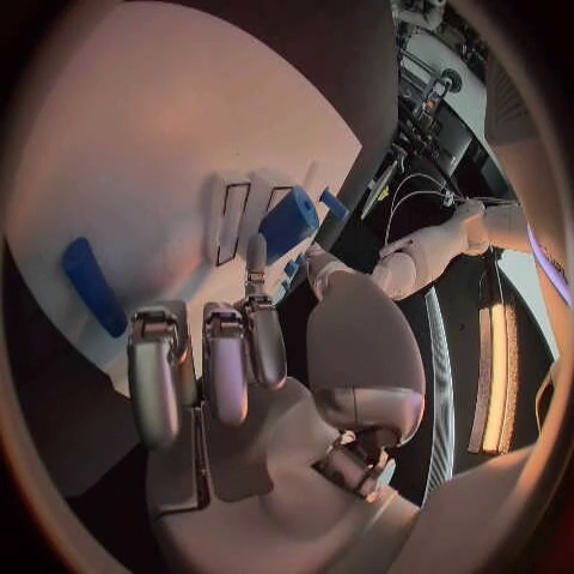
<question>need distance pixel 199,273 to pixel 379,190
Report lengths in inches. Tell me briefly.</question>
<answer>Pixel 199,273 and pixel 379,190 sit about 69.0 in from each other.</answer>
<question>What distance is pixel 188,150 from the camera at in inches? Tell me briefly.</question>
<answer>The z-distance from the camera to pixel 188,150 is 2.4 in.</answer>
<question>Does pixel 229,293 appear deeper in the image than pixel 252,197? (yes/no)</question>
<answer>Yes</answer>
